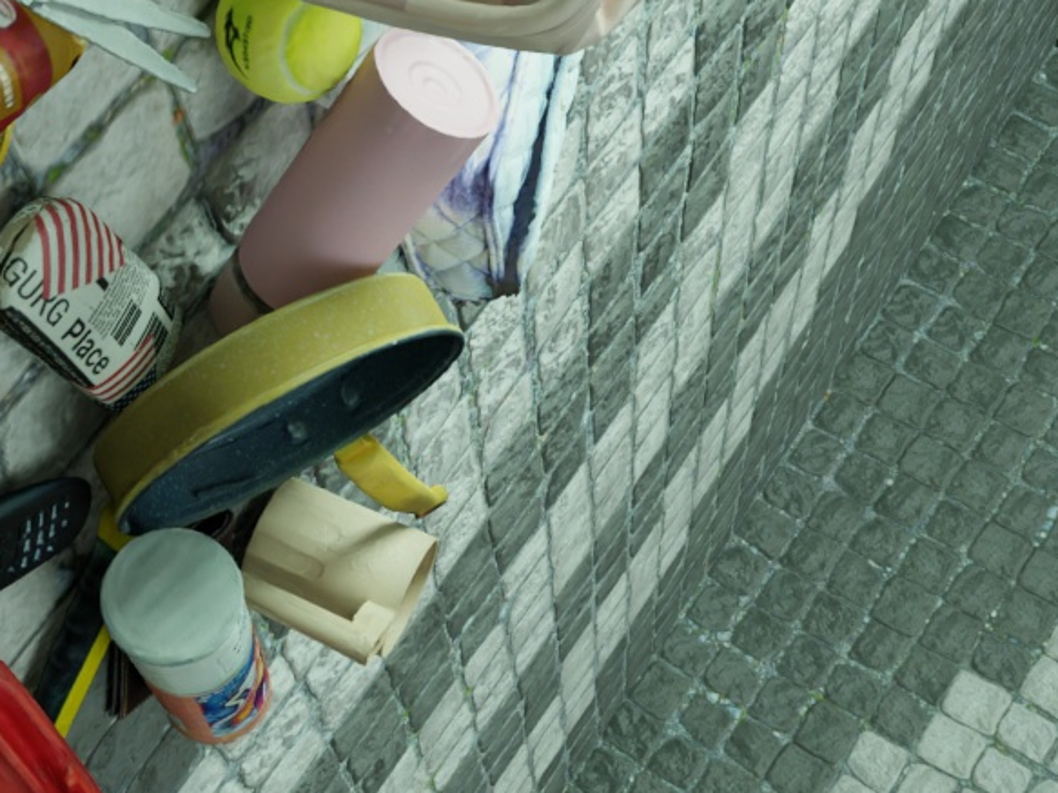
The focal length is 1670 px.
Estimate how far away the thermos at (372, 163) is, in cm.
80.7
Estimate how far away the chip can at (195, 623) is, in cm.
91.7
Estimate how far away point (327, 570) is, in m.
1.004
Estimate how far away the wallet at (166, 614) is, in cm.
100.9
